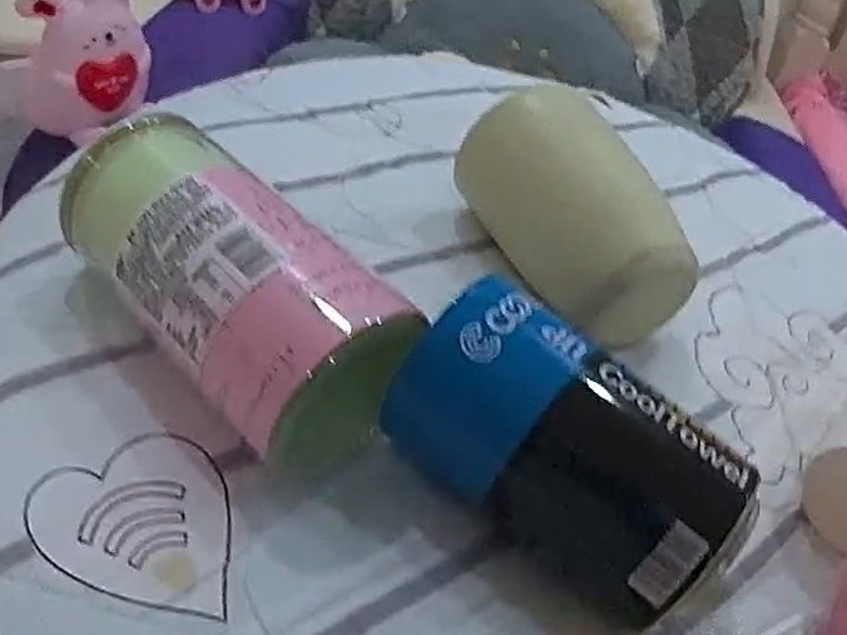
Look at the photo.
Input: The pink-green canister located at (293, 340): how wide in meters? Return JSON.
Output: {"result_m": 0.059}
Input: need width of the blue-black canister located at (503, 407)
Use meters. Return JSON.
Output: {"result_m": 0.061}
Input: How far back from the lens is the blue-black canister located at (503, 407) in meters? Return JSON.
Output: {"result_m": 0.214}
